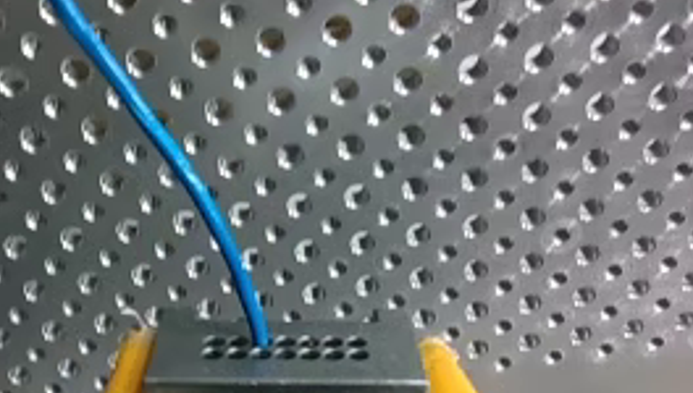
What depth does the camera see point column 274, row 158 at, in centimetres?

25.7 centimetres

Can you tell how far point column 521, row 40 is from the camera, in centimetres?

24.4 centimetres

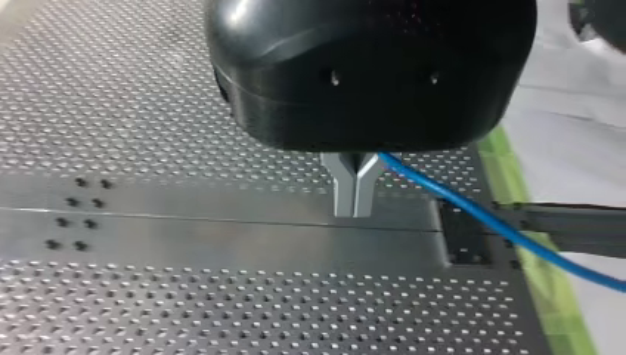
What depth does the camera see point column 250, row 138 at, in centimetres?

63.1 centimetres

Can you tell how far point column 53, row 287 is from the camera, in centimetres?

46.2 centimetres

